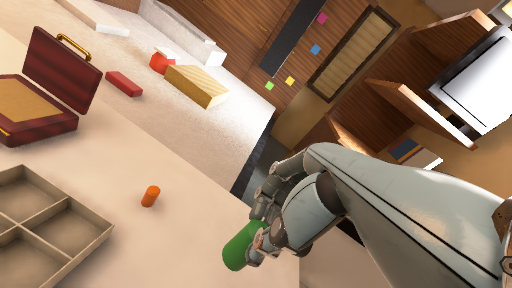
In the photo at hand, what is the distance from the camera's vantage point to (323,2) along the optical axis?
2102mm

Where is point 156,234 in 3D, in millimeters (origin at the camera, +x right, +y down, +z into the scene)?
(-228, 208, 417)

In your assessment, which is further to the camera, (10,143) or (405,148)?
(405,148)

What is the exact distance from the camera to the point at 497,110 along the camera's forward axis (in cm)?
133.6

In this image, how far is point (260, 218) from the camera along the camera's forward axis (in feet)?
0.625

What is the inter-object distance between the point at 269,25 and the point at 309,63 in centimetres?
74.0

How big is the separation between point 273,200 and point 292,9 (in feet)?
9.191

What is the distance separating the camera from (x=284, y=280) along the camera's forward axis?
52.1 centimetres

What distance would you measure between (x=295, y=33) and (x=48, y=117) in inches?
97.80

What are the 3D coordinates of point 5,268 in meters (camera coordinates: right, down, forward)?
(-0.368, 0.183, 0.267)

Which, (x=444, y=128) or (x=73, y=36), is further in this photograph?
(x=444, y=128)

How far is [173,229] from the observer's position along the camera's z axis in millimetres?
446

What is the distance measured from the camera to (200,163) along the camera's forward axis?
96.0cm

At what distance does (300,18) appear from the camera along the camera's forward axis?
220.7cm

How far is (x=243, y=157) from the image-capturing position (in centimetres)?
124.6

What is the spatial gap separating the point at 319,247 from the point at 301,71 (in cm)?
238.5

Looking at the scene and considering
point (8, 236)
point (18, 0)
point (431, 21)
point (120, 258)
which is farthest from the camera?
point (431, 21)

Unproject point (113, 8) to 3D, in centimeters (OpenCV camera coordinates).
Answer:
(-145.7, -138.5, 185.5)

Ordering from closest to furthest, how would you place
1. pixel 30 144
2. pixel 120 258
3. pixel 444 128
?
pixel 120 258 < pixel 30 144 < pixel 444 128

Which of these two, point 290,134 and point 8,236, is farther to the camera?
point 290,134

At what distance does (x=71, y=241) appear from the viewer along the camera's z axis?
32.6cm

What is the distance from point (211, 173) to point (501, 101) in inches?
82.35

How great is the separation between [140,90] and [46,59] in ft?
2.066
